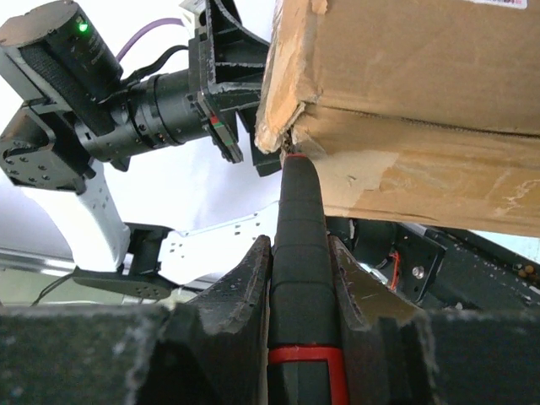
1. Distance of the surface at (183, 208) from the lens in cm? Format: JSON
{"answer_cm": 72.7}
2. Estimate how far from the lens the surface at (358, 309) is. (in cm) Format: JSON
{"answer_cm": 7.8}
3. What's the z-distance of the surface at (161, 230) from the camera in cm? Format: JSON
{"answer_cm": 53.2}
4. From the camera, how far is the surface at (99, 220) in cm? Format: JSON
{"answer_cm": 41.6}
5. Tell me which of the surface at (147, 193) and the surface at (73, 21) is more distant from the lens. Format: JSON
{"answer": "surface at (147, 193)"}
6. Along the viewing direction, how far away is the surface at (196, 237) in cm? Format: JSON
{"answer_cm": 48.9}
